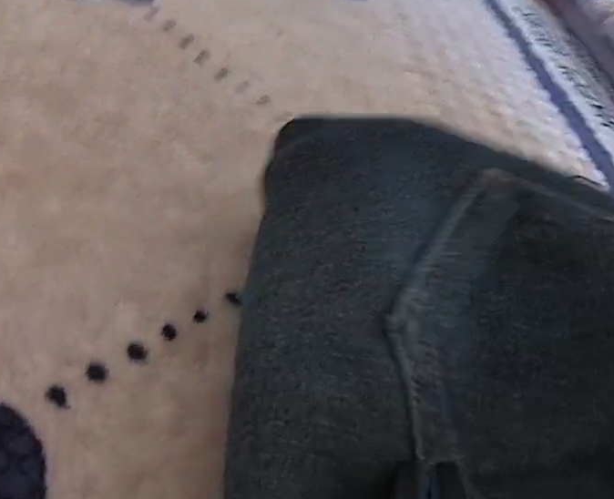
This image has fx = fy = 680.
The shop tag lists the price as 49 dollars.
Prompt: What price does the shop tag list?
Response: 49 dollars

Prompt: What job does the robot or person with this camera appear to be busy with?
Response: Folding or handling clothing

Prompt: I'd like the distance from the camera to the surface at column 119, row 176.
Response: Roughly 23.8cm

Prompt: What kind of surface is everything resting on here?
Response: It is a soft-looking beige fabric surface with dark dots and a dark stripe near one edge.

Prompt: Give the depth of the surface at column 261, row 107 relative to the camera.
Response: Roughly 31.0cm

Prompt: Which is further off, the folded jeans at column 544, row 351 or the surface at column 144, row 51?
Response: The surface at column 144, row 51

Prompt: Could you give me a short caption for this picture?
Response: A pair of dark denim jeans lies on a beige patterned fabric.

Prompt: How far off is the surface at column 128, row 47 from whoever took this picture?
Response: Roughly 30.2cm

